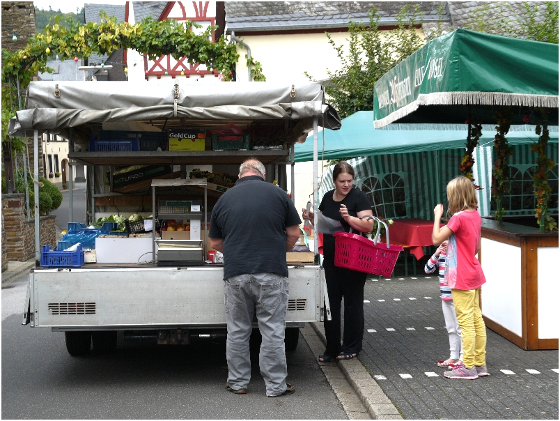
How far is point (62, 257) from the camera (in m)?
5.980
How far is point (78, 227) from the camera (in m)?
8.039
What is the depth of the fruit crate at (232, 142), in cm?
719.5
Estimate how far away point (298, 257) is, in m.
6.195
